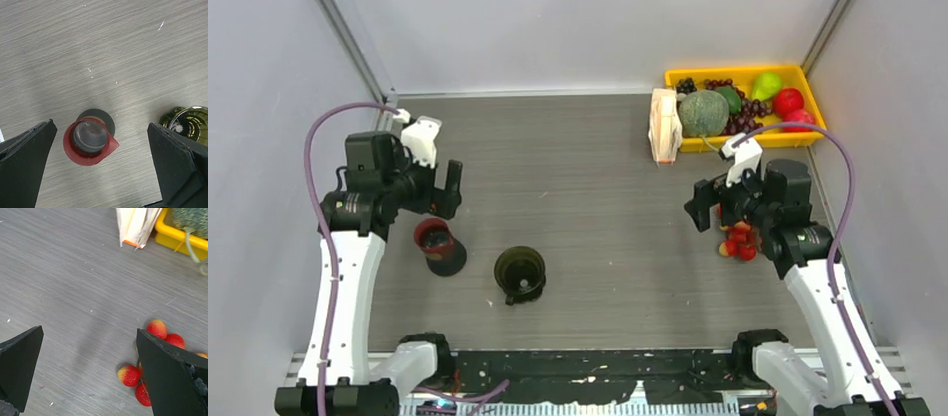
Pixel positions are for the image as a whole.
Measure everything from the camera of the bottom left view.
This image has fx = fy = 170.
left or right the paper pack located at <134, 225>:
Right.
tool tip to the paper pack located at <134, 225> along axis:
266 mm.
